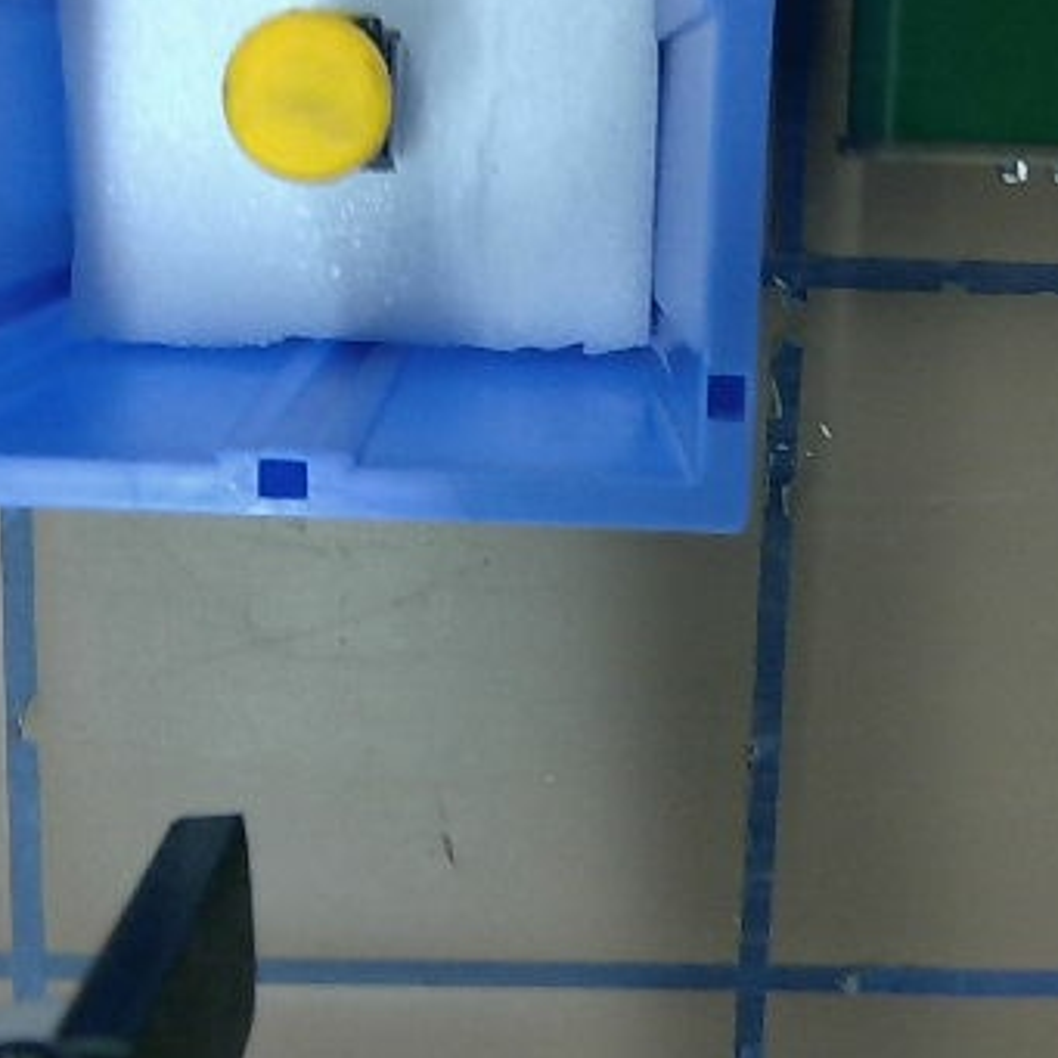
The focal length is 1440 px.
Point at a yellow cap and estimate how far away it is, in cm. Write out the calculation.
Position in the image: (305, 91)
Edges: (224, 97), (392, 97)
Size in the image = 392 − 224 = 168 px
Actual size ≈ 3.8 cm
Depth = focal length × actual size / size in the image = 1440 × 3.8 / 168 = 32.6 cm
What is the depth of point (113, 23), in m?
0.399
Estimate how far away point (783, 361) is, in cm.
45.4
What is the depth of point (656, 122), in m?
0.406
